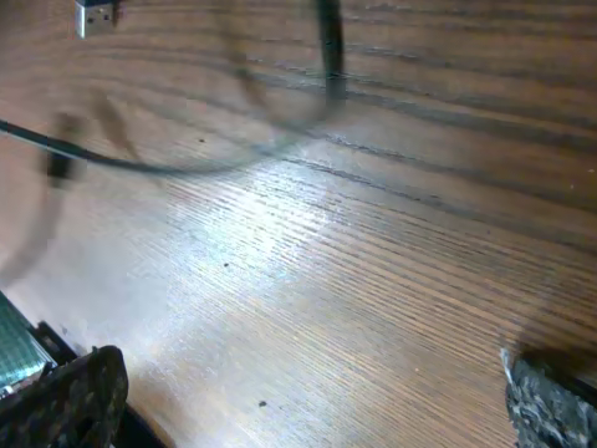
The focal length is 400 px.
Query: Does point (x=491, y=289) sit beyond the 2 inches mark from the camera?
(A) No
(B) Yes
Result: B
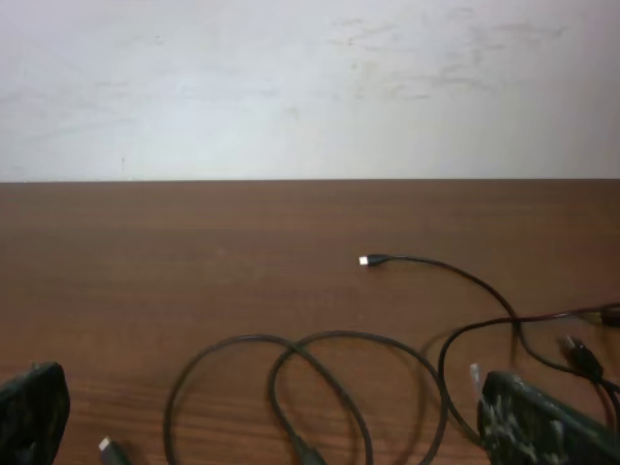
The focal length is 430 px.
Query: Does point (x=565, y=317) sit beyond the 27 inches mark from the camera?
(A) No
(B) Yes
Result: A
